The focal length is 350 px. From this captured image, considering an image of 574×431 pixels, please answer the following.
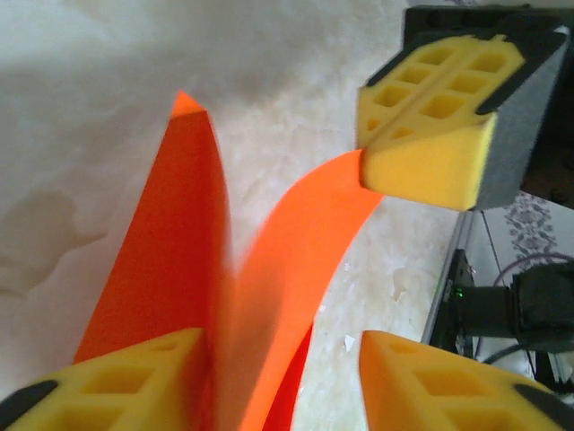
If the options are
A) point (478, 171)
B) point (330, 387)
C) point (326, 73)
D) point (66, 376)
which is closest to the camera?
point (66, 376)

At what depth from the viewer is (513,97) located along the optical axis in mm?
101

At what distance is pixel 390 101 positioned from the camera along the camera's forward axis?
128 millimetres

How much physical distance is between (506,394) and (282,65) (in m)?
0.241

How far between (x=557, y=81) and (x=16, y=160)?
0.183 meters

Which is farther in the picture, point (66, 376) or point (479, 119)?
point (479, 119)

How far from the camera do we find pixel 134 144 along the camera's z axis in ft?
0.520

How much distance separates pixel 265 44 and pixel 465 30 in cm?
14.3

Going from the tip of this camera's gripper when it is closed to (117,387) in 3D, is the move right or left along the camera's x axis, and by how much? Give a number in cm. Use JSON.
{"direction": "left", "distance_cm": 3.5}

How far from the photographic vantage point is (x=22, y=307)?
0.119 m

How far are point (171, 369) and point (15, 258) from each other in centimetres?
8.7

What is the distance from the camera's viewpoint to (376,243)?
0.324 metres

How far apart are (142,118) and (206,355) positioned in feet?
0.382

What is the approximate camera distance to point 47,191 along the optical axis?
0.425ft

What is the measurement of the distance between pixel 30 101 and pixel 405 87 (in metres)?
0.137

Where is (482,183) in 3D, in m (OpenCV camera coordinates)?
(0.064, -0.011, 0.111)

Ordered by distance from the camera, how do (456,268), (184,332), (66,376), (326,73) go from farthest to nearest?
(456,268) → (326,73) → (184,332) → (66,376)

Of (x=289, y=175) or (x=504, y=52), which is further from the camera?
(x=289, y=175)

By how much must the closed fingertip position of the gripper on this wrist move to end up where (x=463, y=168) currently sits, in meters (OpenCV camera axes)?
(0.055, -0.050, 0.013)

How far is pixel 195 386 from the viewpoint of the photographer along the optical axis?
8.5 centimetres

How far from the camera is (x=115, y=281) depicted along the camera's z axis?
0.142 metres

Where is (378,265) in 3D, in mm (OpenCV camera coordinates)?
(89, 43, 322)

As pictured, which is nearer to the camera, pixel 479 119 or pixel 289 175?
pixel 479 119

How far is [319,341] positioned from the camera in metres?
0.238

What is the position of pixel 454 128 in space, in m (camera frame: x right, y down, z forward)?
(0.050, -0.026, 0.102)

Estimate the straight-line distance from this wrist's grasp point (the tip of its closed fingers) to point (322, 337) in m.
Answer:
0.157

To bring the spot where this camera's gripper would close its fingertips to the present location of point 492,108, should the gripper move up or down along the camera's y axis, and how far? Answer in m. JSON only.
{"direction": "up", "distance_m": 0.066}
